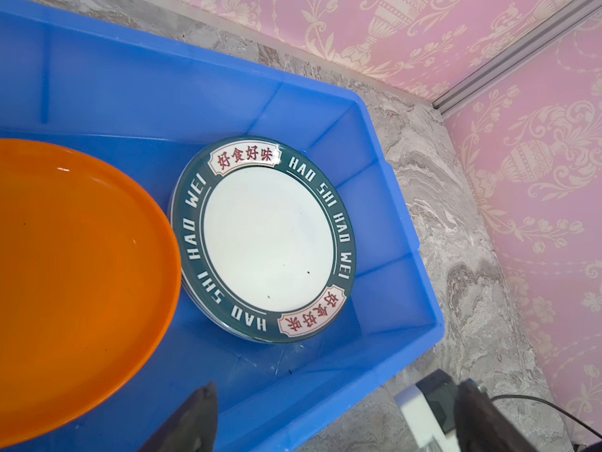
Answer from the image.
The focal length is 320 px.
Operator: How far are the gripper fingertips from the lettered plate at (259, 217)?
[A] 13.5 centimeters
[B] 22.0 centimeters
[C] 36.0 centimeters
Robot: B
Operator: Is the orange plate at (33, 265) less than 10 centimeters from the gripper's fingertips?
[A] Yes
[B] No
Robot: B
